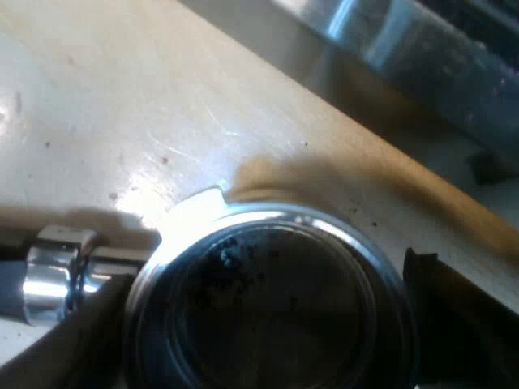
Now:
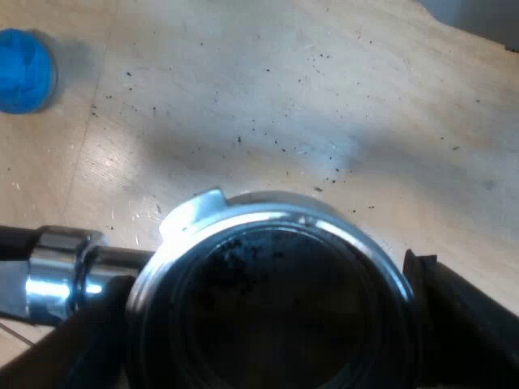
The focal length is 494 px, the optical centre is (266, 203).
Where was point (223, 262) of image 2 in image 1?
moved
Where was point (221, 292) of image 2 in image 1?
moved
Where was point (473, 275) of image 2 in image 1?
out of view
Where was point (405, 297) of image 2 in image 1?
moved
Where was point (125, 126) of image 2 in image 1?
out of view
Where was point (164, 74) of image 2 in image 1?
out of view
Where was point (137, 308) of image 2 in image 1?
moved
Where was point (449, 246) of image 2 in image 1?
out of view
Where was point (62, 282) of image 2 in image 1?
moved
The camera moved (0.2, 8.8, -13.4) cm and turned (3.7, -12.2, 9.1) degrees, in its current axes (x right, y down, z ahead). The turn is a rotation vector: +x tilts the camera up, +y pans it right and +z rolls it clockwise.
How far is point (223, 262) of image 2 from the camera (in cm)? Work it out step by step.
In image 1: it moved, so can't triangulate
Estimated depth ≈ 11.7 cm
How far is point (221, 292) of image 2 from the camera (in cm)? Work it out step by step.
In image 1: it moved, so can't triangulate
Estimated depth ≈ 11.8 cm
